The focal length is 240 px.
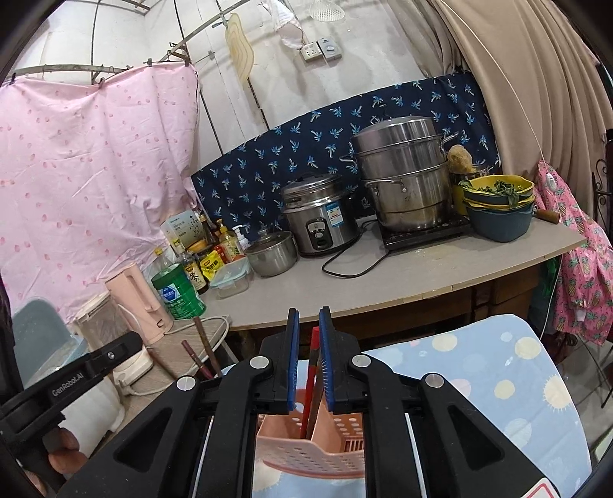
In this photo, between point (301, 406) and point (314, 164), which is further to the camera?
point (314, 164)

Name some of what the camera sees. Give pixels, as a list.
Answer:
- red chopstick (312, 356)

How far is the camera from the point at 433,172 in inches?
21.78

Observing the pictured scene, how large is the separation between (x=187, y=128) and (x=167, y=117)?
13.9 cm

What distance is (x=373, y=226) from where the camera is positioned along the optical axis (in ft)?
3.08

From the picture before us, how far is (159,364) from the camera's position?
0.48 m

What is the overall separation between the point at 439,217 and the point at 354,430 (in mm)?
602

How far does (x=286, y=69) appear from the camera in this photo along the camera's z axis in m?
0.87

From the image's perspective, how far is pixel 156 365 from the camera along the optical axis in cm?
47.5

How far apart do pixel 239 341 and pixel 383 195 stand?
2.076 feet

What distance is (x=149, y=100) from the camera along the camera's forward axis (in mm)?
730

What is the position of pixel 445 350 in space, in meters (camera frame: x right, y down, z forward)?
(0.237, 0.160, 0.337)

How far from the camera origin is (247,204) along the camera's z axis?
1127mm

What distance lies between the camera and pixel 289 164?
97.9cm

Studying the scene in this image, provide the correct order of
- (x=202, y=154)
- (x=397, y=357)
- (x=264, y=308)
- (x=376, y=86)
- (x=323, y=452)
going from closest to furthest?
1. (x=323, y=452)
2. (x=397, y=357)
3. (x=264, y=308)
4. (x=376, y=86)
5. (x=202, y=154)

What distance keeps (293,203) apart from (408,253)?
40.3 cm

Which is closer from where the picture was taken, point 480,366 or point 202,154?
point 480,366

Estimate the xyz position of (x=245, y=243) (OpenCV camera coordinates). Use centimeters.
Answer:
(-29.2, -6.7, 108.5)
